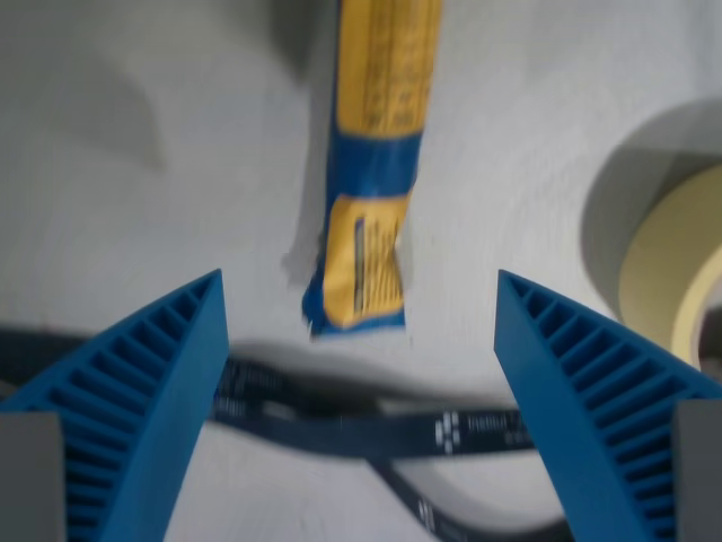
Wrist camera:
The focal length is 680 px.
Operator: How far from the camera would you say the spot at (392, 386) is? Reply in plain English.
Robot: The camera is separated from the spot at (392, 386) by 29.5cm.
Operator: What distance separates the spot at (706, 353) from the camera? Reply in plain English.
Robot: The spot at (706, 353) has a depth from the camera of 29.1cm.
Operator: How far into the scene is the spot at (362, 355), counting from the camera? Reply in plain English.
Robot: In camera coordinates, the spot at (362, 355) has a depth of 28.9cm.
Operator: Measure the straight-line distance from the spot at (362, 355) to the spot at (706, 353). Reply in plain English.
Robot: The spot at (706, 353) lies at a distance from the spot at (362, 355) of about 14.6cm.
Operator: How much is the distance from the spot at (491, 274) to the spot at (458, 270)? Reply in plain English.
Robot: The direct distance between the spot at (491, 274) and the spot at (458, 270) works out to 1.4cm.
Operator: If I'm looking through this camera, how far away is the spot at (458, 270)? Reply in plain English.
Robot: From the viewpoint of this photo, the spot at (458, 270) is 27.6cm away.
Operator: Estimate depth: the spot at (491, 274). Reply in plain English.
Robot: From the viewpoint of this photo, the spot at (491, 274) is 27.7cm away.
Operator: Range to the spot at (685, 267)? Reply in plain English.
Robot: The distance from the camera to the spot at (685, 267) comes out to 23.3cm.
